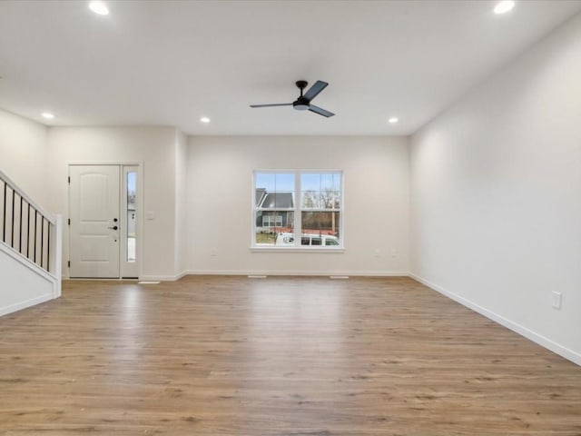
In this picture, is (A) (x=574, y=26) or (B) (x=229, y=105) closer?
(A) (x=574, y=26)

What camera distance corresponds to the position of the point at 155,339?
2.81 metres

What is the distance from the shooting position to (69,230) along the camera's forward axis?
546 cm

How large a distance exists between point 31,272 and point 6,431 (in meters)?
2.96

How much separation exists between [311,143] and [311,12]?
364 cm

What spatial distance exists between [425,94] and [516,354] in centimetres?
316

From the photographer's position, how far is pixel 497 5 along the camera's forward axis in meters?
2.29

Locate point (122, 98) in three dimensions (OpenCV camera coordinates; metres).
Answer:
(-2.35, -1.67, 4.13)

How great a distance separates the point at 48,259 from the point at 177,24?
3.73 meters

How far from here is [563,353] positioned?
8.16 ft

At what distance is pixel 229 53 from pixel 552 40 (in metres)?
2.96

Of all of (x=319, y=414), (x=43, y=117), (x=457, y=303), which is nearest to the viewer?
(x=319, y=414)

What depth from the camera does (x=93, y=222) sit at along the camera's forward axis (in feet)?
17.9

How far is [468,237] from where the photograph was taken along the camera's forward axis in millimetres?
3908

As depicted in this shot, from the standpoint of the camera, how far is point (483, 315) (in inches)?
139

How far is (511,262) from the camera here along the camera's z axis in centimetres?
313

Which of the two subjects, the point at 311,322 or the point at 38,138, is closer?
the point at 311,322

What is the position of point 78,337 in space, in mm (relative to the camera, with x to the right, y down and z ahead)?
(-2038, 1148, 2842)

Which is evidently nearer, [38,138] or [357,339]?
[357,339]

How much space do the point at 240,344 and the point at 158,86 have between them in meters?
3.23

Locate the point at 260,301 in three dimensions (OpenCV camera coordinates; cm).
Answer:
(-41, 116, 411)

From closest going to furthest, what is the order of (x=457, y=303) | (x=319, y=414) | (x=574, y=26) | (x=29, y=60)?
(x=319, y=414), (x=574, y=26), (x=29, y=60), (x=457, y=303)

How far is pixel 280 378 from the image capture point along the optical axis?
6.97ft
